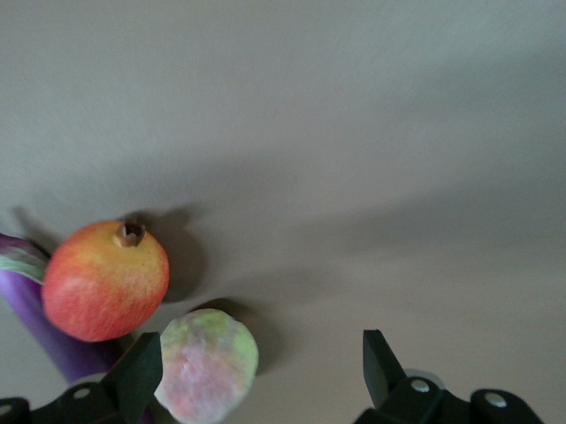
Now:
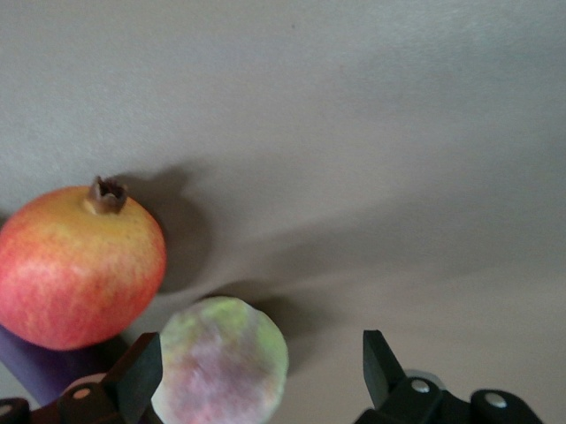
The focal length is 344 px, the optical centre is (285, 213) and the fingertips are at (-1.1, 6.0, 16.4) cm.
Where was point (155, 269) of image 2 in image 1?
[160, 287]
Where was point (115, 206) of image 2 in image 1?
[135, 241]
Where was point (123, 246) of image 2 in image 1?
[139, 271]
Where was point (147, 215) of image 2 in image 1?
[157, 246]
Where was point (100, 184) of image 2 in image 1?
[126, 226]
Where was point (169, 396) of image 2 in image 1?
[164, 381]
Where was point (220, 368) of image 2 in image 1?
[203, 364]
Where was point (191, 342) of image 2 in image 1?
[183, 343]
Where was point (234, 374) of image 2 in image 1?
[213, 369]
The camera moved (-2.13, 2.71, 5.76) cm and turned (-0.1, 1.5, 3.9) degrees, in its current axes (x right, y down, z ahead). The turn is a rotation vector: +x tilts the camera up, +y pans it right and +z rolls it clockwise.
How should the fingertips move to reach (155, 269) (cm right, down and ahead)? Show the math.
In image 1: (160, 287)
Lens distortion: small
Corrected for the turn = (160, 287) rotated by (0.1, -1.5, -3.9) degrees = (155, 296)
Disparity in y = 296 - 269 = 27 px
Pixels from centre = 296 - 213 = 83 px
Depth = (focal length · move down - pixels from centre · move ahead) / disparity = (344 · 2.71 - 83 · 5.76) / 27 = (932.24 - 478.08) / 27 = 454.16 / 27 = 16.8 cm
Right of the camera = (x - centre x) · depth / focal length = (155 - 285) · 16.8 / 344 = -6.3 cm
Down from the camera = (y - centre y) · depth / focal length = (269 - 213) · 16.8 / 344 = 2.7 cm
Offset = (right, down, depth) - fingertips = (-6.3, 2.7, 16.8) - (-1.1, 6.0, 16.4) = (-5.2, -3.3, 0.4) cm
Would closing now pinch that exact spot? no
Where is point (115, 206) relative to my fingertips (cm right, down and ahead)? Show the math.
In image 1: (135, 241)
Lens distortion: small
Corrected for the turn = (135, 241) rotated by (0.1, -1.5, -3.9) degrees = (126, 251)
Disparity in y = 251 - 206 = 45 px
Pixels from centre = 251 - 213 = 38 px
Depth = (focal length · move down - pixels from centre · move ahead) / disparity = (344 · 2.71 - 38 · 5.76) / 45 = (932.24 - 218.88) / 45 = 713.36 / 45 = 15.9 cm
Right of the camera = (x - centre x) · depth / focal length = (115 - 285) · 15.9 / 344 = -7.9 cm
Down from the camera = (y - centre y) · depth / focal length = (206 - 213) · 15.9 / 344 = -0.3 cm
Offset = (right, down, depth) - fingertips = (-7.9, -0.3, 15.9) - (-1.1, 6.0, 16.4) = (-6.8, -6.3, -0.5) cm
Would closing now pinch that exact spot? no
